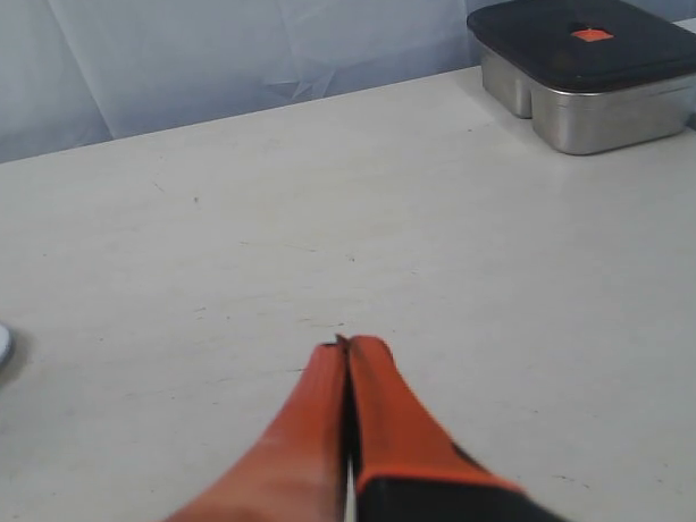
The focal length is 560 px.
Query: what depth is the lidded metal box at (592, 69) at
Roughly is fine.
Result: Depth: 45 cm.
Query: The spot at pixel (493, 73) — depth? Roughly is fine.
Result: I'd estimate 58 cm.
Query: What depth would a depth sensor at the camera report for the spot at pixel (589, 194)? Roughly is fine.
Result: The camera is 43 cm from the spot at pixel (589, 194).
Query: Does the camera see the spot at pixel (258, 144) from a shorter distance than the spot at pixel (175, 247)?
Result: no
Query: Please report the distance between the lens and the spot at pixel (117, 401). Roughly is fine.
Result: It's about 34 cm away.
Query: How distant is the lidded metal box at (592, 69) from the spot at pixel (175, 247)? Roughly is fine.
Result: 37 cm
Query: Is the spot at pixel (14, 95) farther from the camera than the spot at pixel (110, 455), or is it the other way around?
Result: Looks like the spot at pixel (14, 95).
